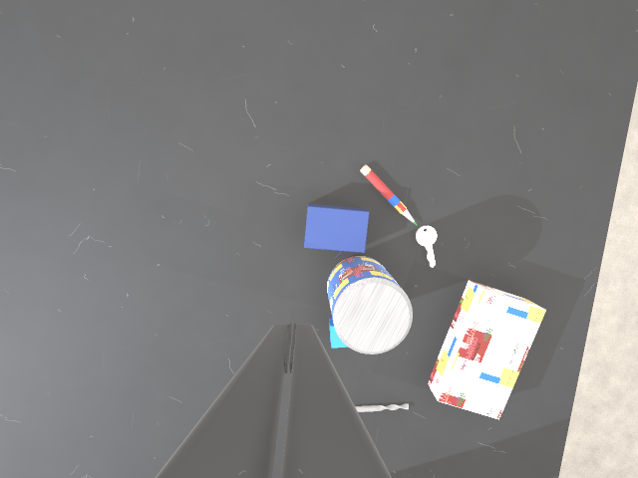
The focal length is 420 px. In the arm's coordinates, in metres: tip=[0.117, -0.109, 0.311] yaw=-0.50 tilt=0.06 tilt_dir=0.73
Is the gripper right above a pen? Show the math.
Pen: at (386, 192)
Going straight down, the gripper lands at: (300, 229)
Error right in the picture ≈ 0.097 m
Error up in the picture ≈ 0.042 m
Picture right, in the arm's axes = (cos(yaw), sin(yaw)) = (cos(-0.50), sin(-0.50)) = (0.878, -0.479)
Picture up, in the arm's axes = (-sin(yaw), cos(yaw)) = (0.479, 0.878)
Move = error right * picture right + error up * picture up = 0.097 * (0.878, -0.479) + 0.042 * (0.479, 0.878) = (0.105, -0.010) m
Target = tip + move = (0.117, -0.109) + (0.105, -0.010) = (0.222, -0.119) m
Length of the move = sqrt(0.105^2 + (-0.010)^2) = 0.105 m
Lined up (within 0.02 m)? 0.105 >= 0.02, so no
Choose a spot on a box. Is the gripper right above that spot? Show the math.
Box: at (484, 350)
Going straight down, the gripper lands at: (300, 229)
Error right in the picture ≈ 0.204 m
Error up in the picture ≈ -0.133 m
Picture right, in the arm's axes = (cos(yaw), sin(yaw)) = (cos(-0.50), sin(-0.50)) = (0.878, -0.479)
Picture up, in the arm's axes = (-sin(yaw), cos(yaw)) = (0.479, 0.878)
Move = error right * picture right + error up * picture up = 0.204 * (0.878, -0.479) + (-0.133) * (0.479, 0.878) = (0.115, -0.214) m
Target = tip + move = (0.117, -0.109) + (0.115, -0.214) = (0.232, -0.323) m
Length of the move = sqrt(0.115^2 + (-0.214)^2) = 0.243 m
Lined up (within 0.02 m)? 0.243 >= 0.02, so no
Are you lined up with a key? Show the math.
Key: at (427, 241)
Going straight down, the gripper lands at: (300, 229)
Error right in the picture ≈ 0.146 m
Error up in the picture ≈ -0.016 m
Picture right, in the arm's axes = (cos(yaw), sin(yaw)) = (cos(-0.50), sin(-0.50)) = (0.878, -0.479)
Picture up, in the arm's axes = (-sin(yaw), cos(yaw)) = (0.479, 0.878)
Move = error right * picture right + error up * picture up = 0.146 * (0.878, -0.479) + (-0.016) * (0.479, 0.878) = (0.121, -0.084) m
Target = tip + move = (0.117, -0.109) + (0.121, -0.084) = (0.238, -0.193) m
Length of the move = sqrt(0.121^2 + (-0.084)^2) = 0.147 m
Lined up (within 0.02 m)? 0.147 >= 0.02, so no
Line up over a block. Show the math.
Block: at (336, 228)
Going straight down, the gripper lands at: (300, 229)
Error right in the picture ≈ 0.039 m
Error up in the picture ≈ 0.005 m
Picture right, in the arm's axes = (cos(yaw), sin(yaw)) = (cos(-0.50), sin(-0.50)) = (0.878, -0.479)
Picture up, in the arm's axes = (-sin(yaw), cos(yaw)) = (0.479, 0.878)
Move = error right * picture right + error up * picture up = 0.039 * (0.878, -0.479) + 0.005 * (0.479, 0.878) = (0.037, -0.014) m
Target = tip + move = (0.117, -0.109) + (0.037, -0.014) = (0.154, -0.123) m
Length of the move = sqrt(0.037^2 + (-0.014)^2) = 0.040 m
Lined up to begin with (within 0.02 m)? 0.040 >= 0.02, so no
